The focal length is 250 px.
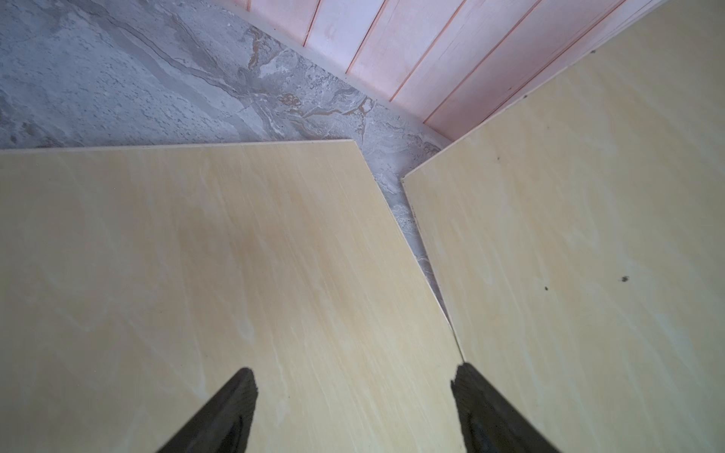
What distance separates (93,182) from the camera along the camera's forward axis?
0.16m

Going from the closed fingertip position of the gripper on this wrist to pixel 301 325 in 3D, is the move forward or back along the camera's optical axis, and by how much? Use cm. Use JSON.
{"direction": "forward", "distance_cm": 8.3}

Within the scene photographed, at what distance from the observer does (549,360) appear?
0.19m

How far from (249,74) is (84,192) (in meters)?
0.17

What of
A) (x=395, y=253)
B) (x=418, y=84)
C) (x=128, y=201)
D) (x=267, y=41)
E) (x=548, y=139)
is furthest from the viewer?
(x=418, y=84)

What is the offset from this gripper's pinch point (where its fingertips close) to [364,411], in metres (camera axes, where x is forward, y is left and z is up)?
(0.083, -0.006, -0.067)

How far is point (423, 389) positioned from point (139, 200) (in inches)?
9.71

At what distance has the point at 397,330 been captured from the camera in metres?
0.22

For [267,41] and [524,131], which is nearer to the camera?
[524,131]

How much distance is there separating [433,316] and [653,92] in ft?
0.69

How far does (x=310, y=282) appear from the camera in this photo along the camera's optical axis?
0.19m

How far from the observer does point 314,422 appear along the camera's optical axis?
160 mm

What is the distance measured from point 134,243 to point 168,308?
0.146 ft

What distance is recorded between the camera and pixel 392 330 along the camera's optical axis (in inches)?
8.43

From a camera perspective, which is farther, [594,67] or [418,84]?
[418,84]

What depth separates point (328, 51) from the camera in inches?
12.73

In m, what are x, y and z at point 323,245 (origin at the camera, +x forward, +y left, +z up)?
(0.210, 0.027, -0.011)

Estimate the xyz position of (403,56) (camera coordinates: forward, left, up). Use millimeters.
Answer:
(323, -60, 209)

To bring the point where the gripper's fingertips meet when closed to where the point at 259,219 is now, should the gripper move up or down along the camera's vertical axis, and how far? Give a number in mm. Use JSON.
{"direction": "up", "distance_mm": 59}

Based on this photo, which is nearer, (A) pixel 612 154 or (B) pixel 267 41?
(A) pixel 612 154

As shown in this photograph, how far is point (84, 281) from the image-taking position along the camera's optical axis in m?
0.14

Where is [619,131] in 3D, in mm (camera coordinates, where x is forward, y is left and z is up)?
(169, -175, 63)

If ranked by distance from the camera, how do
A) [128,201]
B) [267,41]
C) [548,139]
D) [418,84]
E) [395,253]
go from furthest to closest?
[418,84] > [267,41] > [395,253] > [548,139] > [128,201]

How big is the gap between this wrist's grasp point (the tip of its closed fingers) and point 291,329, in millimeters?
91

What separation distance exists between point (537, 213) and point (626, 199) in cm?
4.8

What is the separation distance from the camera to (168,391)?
0.443 ft

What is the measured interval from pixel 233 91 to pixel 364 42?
172mm
